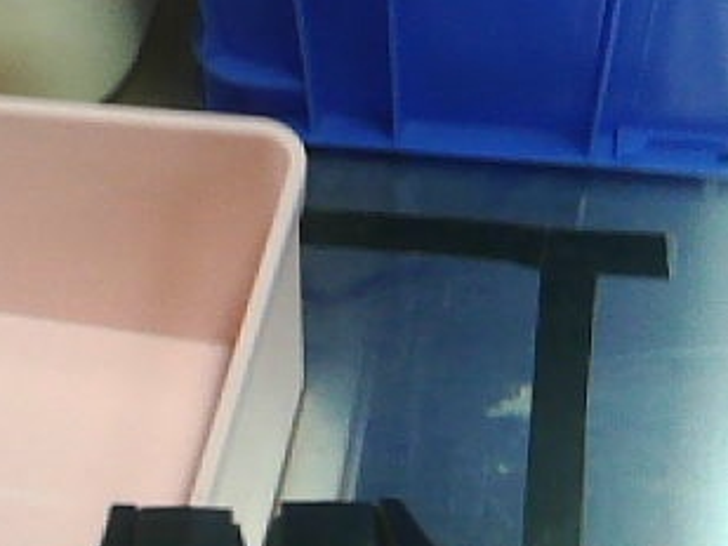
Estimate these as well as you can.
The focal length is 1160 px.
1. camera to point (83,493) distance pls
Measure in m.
Around 0.331 m.
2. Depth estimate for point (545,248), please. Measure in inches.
Around 15.4 in.
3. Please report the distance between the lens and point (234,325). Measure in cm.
Around 35.2 cm.
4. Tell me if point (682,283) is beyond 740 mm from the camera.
Nope.
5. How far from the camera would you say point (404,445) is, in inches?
Around 13.7 in.
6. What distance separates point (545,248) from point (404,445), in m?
Around 0.087 m.
